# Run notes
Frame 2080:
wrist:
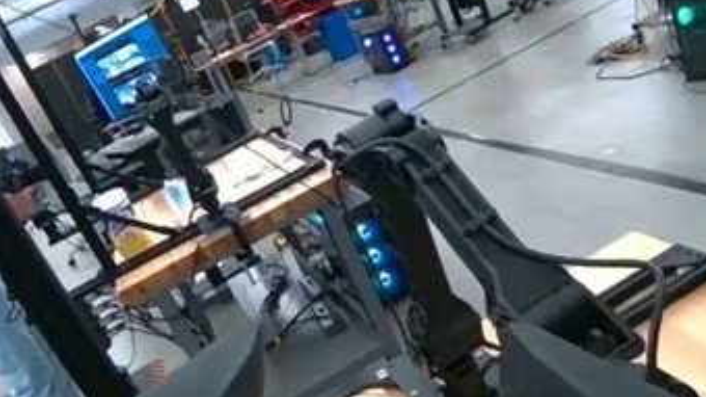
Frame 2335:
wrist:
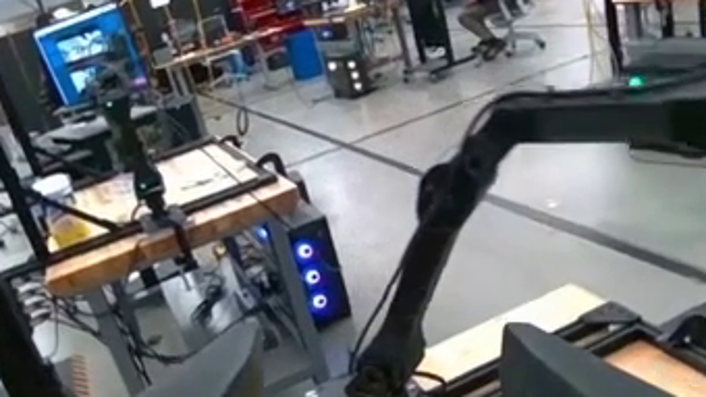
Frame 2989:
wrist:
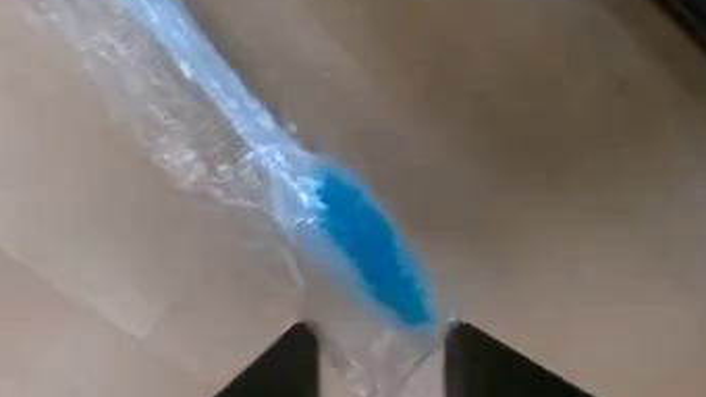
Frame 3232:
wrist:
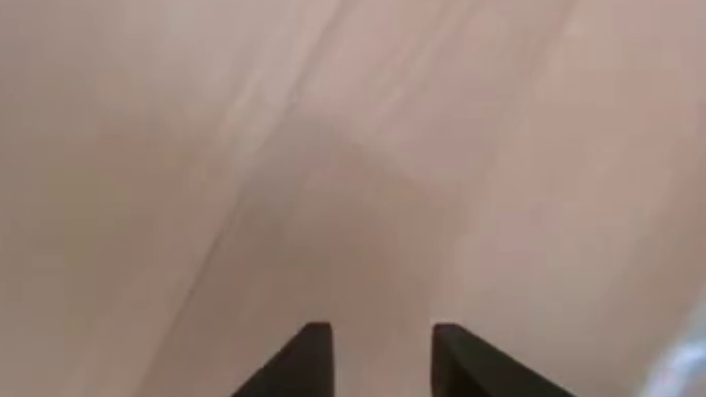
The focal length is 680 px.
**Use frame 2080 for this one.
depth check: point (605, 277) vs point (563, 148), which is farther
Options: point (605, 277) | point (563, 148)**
point (563, 148)

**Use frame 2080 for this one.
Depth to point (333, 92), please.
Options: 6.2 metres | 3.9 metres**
6.2 metres

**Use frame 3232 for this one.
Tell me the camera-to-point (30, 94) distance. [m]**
0.1 metres

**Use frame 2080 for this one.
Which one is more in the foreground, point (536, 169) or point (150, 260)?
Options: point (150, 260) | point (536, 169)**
point (150, 260)

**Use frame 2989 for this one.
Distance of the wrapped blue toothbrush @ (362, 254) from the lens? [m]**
0.1 metres

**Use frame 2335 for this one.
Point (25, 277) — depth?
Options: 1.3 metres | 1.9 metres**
1.9 metres

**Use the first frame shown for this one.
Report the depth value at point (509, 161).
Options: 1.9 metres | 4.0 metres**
4.0 metres

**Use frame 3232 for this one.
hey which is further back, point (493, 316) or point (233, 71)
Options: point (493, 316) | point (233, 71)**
point (493, 316)

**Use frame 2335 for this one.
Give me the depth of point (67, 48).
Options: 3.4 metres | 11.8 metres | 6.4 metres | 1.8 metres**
3.4 metres

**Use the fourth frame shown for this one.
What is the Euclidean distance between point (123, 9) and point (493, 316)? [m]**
0.1 metres

